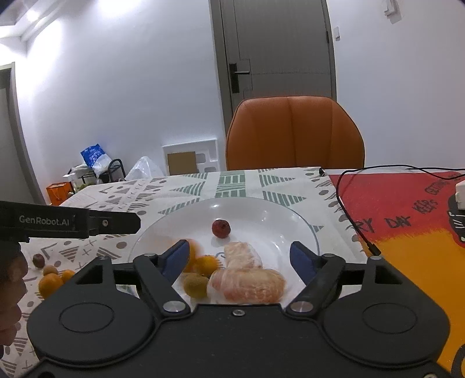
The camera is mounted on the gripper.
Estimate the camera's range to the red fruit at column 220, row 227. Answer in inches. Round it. ~11 in
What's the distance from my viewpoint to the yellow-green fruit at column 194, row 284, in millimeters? ~192 mm
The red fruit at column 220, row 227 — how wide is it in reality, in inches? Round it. ~1 in
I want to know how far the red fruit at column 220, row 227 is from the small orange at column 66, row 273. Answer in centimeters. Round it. ~23 cm
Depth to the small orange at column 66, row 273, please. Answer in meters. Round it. ~0.21 m
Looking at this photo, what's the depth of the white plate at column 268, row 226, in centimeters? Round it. ~27 cm
